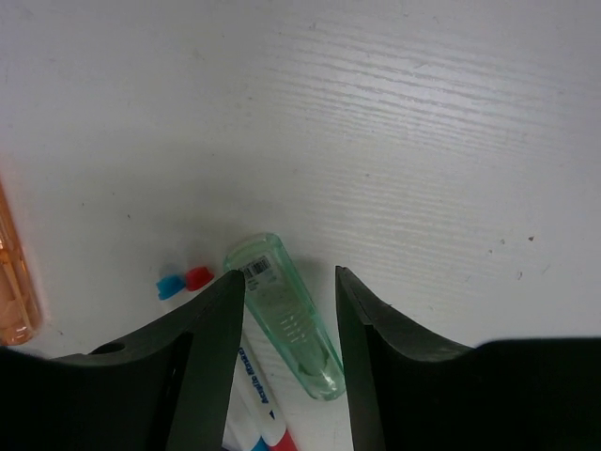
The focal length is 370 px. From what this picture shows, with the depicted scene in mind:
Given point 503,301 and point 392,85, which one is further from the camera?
point 503,301

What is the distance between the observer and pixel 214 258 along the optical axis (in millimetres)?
165

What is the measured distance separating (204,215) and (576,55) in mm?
167

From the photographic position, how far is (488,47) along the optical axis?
147mm

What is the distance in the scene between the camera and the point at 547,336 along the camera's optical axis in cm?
17.7

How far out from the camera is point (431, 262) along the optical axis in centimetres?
16.7

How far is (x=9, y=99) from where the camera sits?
148 mm

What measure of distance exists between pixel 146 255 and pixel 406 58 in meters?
0.137

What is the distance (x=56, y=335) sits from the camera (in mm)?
172

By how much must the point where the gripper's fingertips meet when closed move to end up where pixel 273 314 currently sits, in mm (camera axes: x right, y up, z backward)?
(-7, -18, -11)

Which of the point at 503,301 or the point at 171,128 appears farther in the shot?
the point at 503,301

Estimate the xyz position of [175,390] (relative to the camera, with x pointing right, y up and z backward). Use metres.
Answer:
(-0.023, -0.029, -0.066)

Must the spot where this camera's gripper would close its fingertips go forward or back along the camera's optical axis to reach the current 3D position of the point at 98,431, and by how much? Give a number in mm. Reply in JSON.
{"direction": "back", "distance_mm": 102}

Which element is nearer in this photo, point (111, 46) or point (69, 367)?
point (69, 367)

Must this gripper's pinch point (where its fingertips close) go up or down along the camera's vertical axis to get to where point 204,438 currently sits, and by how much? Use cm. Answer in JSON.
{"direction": "down", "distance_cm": 3.0}

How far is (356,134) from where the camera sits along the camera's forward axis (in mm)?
154

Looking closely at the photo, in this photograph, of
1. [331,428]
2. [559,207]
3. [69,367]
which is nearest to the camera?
[69,367]

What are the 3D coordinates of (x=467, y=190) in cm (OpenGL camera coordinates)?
(7.1, 1.6, -16.0)

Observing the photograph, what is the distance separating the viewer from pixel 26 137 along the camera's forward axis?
0.152 meters

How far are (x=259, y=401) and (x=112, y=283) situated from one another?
8.7 cm

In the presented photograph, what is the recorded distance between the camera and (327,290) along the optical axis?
0.169m

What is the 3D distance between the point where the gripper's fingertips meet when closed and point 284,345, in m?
0.036

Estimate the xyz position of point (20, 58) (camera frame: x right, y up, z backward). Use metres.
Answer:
(-0.111, 0.067, -0.145)

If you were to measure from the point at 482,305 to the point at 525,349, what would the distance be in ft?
0.510

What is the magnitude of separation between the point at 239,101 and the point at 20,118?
3.56 inches

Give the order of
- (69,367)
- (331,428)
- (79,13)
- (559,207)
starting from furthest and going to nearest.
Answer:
(331,428)
(559,207)
(79,13)
(69,367)
